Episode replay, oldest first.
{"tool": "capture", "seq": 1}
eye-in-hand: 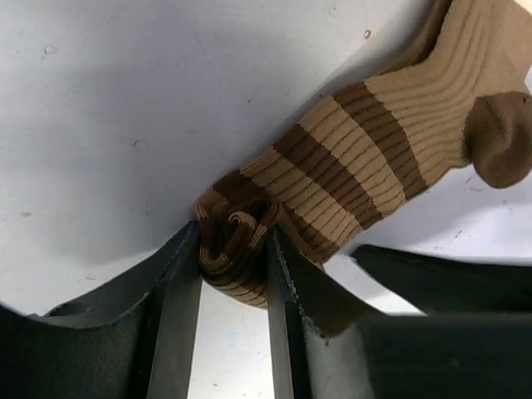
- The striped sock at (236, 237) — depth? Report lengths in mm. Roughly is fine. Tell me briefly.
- That's 143 millimetres.
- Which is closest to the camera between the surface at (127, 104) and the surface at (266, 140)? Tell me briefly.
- Should be the surface at (127, 104).
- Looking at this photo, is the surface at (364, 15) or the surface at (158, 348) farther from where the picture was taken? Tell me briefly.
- The surface at (364, 15) is deeper.
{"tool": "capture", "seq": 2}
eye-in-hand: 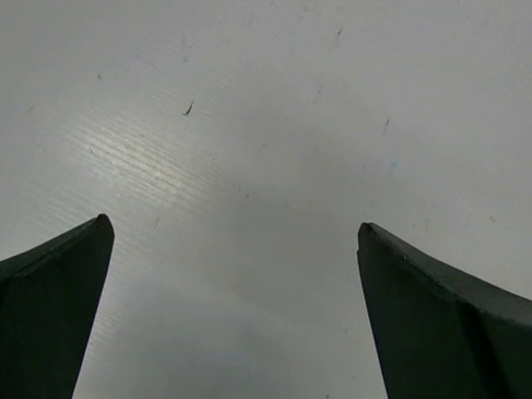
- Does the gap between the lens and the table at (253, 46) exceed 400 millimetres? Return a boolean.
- False
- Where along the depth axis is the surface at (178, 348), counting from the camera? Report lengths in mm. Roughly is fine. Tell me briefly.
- Estimated at 306 millimetres.
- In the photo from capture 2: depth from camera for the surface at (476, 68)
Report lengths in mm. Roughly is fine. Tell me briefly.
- Close to 389 millimetres.
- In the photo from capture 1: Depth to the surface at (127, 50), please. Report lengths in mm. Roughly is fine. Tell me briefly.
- 98 millimetres, roughly.
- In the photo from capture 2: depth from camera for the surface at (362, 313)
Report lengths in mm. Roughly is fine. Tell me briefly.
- 343 millimetres, roughly.
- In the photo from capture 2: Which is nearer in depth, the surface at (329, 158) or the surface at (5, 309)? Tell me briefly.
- the surface at (5, 309)
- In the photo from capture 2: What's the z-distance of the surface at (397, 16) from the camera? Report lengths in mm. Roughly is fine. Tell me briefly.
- Estimated at 374 millimetres.
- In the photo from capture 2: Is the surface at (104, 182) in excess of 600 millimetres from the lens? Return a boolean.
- False
